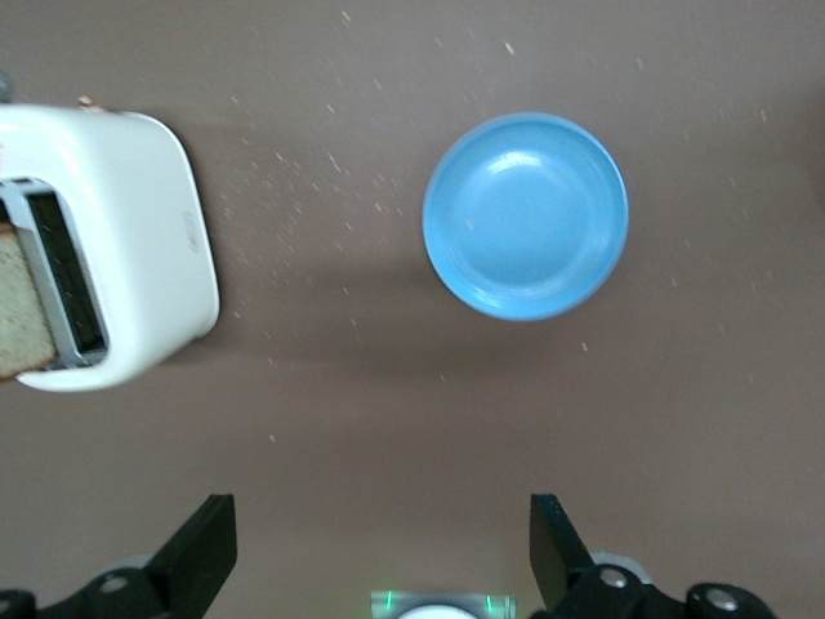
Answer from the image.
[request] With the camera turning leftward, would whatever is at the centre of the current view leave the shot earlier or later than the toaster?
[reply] earlier
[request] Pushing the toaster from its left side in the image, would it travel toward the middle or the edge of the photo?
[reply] the middle
